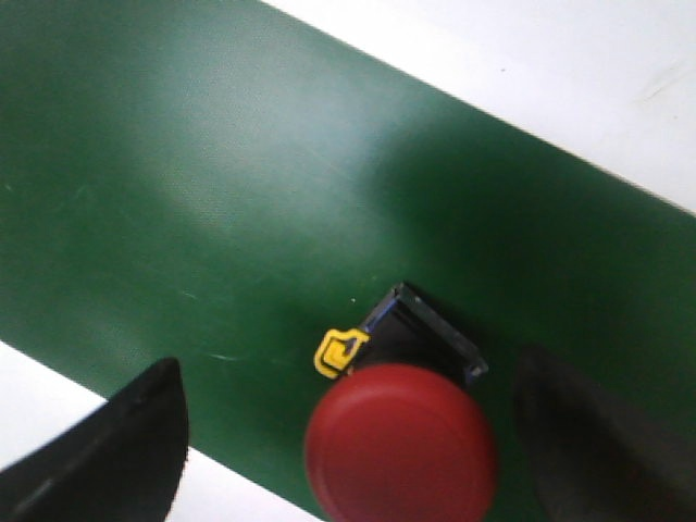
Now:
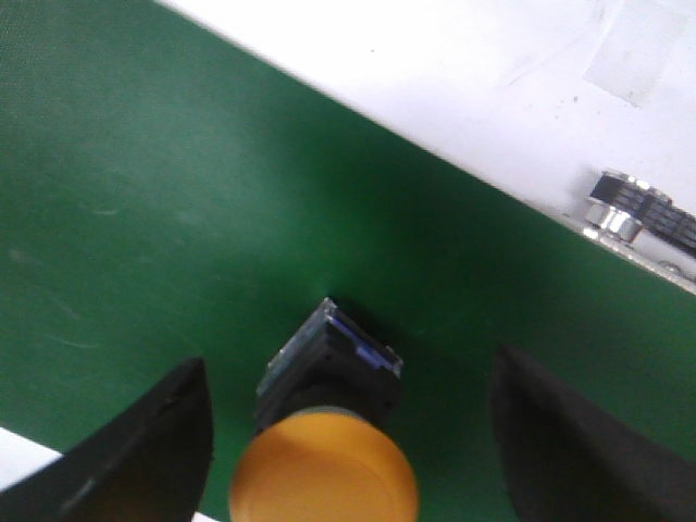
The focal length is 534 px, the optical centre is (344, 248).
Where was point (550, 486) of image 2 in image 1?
on the gripper
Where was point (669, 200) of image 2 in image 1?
out of view
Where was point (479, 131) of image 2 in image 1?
[618, 143]
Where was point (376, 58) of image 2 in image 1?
[506, 75]
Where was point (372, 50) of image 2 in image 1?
[502, 68]
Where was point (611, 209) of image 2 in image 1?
out of view
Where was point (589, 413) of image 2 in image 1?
on the gripper
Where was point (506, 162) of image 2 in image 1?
[649, 176]
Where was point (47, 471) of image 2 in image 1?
on the gripper
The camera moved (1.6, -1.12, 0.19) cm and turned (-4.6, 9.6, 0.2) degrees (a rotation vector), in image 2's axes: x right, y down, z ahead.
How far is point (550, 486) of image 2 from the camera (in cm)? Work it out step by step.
In image 1: it moves with the camera, so can't triangulate
Estimated depth ≈ 8.7 cm
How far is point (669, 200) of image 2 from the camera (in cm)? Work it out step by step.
In image 1: out of view, so can't triangulate
Estimated depth ≈ 19.5 cm
